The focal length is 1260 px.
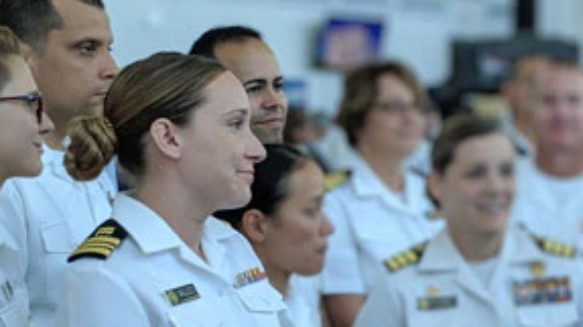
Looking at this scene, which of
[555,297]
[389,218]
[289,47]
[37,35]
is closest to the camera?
[37,35]

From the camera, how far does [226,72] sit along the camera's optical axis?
80.9 inches

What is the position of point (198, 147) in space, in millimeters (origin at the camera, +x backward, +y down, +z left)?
(-1980, -25, 145)

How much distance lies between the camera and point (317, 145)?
8340 mm

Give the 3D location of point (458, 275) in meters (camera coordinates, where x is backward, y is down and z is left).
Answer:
(-3.06, 0.27, -0.41)

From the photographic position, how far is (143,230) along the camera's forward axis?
6.39 ft

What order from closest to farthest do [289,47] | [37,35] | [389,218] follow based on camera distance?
[37,35] < [389,218] < [289,47]

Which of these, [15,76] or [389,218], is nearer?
[15,76]

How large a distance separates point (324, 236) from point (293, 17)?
8591mm

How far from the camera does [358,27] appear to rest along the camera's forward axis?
38.1ft

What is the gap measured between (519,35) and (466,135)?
31.3ft

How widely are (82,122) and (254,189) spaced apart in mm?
743

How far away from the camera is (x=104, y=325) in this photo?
6.09 ft

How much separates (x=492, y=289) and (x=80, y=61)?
1210 millimetres

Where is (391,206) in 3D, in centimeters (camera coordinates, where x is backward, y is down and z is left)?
(-405, 14, -32)

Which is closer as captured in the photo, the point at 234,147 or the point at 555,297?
the point at 234,147

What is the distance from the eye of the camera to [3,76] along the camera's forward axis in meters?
2.13

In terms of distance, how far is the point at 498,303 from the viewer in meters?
3.03

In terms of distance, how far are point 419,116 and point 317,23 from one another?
7.15 meters

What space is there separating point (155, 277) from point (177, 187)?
0.16m

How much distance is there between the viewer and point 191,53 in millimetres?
2282

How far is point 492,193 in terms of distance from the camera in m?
3.07

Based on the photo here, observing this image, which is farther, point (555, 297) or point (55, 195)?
point (555, 297)
